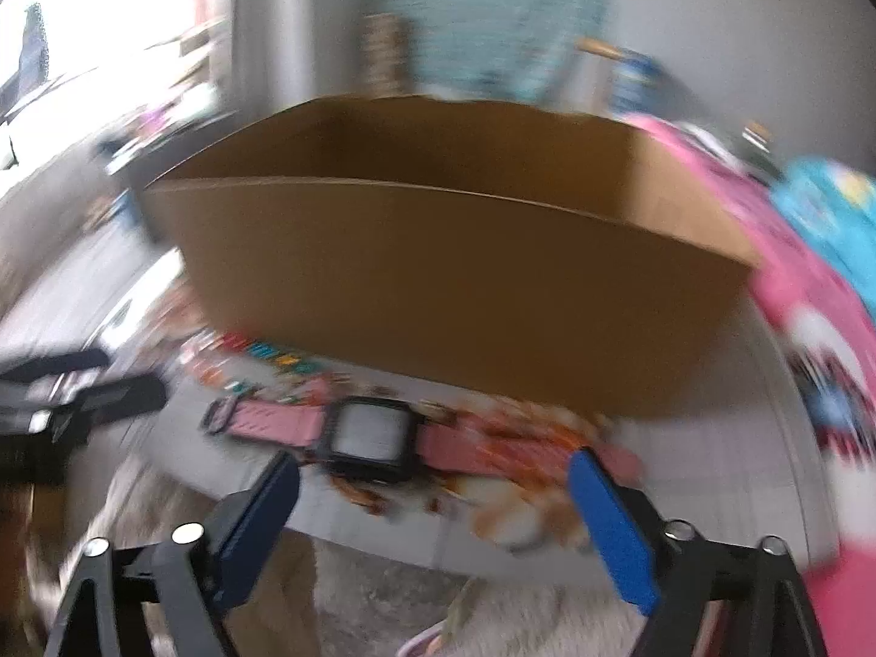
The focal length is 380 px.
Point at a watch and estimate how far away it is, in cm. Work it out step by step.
Position in the image: (365, 439)
Opposite edges: (383, 482), (390, 399)
Apparent span = √((390 - 383)² + (482 - 399)²) = 83 px
True span ≈ 3.4 cm
Depth = focal length · true span / apparent span = 380 · 3.4 / 83 = 15.6 cm
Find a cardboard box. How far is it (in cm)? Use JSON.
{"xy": [524, 252], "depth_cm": 12.6}
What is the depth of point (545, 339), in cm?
15.2
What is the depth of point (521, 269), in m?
0.131
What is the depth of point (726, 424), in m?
0.158
